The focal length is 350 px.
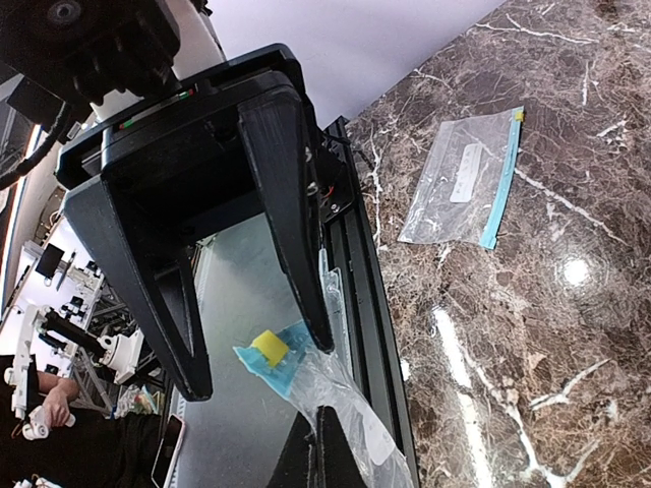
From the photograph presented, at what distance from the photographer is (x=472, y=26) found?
54.1 centimetres

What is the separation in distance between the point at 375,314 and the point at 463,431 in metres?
0.169

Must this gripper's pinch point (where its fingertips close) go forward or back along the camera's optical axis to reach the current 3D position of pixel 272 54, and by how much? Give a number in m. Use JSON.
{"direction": "forward", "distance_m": 0.017}

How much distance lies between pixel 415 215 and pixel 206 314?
0.499 metres

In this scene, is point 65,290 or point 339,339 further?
point 65,290

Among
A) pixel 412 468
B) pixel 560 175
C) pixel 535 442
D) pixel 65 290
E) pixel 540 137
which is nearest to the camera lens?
pixel 535 442

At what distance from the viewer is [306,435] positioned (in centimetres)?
7.6

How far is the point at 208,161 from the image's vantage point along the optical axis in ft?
0.386

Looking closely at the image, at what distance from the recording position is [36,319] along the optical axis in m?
0.637

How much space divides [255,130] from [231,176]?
3.9 cm

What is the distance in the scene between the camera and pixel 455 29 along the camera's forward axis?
56.0cm

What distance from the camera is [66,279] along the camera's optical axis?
2.793 meters

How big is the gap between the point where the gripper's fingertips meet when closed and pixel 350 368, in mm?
286

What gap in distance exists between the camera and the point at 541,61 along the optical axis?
0.369 metres

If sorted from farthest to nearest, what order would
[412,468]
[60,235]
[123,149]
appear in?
1. [60,235]
2. [412,468]
3. [123,149]

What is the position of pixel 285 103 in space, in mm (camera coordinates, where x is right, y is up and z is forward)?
(-9, 42, 98)

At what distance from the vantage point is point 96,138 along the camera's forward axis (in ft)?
0.353

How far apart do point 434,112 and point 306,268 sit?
0.492 meters

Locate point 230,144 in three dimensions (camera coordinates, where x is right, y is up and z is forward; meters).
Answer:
(-0.030, 0.034, 0.115)

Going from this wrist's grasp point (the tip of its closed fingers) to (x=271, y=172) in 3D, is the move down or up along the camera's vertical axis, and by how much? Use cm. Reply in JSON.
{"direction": "up", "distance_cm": 7.2}

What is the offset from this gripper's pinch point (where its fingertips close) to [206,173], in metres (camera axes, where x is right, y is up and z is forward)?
(-0.041, 0.079, 0.031)

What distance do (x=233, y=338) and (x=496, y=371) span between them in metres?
0.451

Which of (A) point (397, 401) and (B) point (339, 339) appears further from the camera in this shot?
(B) point (339, 339)

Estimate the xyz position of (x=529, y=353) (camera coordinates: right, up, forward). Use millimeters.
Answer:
(174, -88, 238)

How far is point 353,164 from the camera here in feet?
1.956

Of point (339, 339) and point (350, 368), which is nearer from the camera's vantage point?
point (350, 368)

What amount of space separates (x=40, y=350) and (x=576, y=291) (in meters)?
3.227
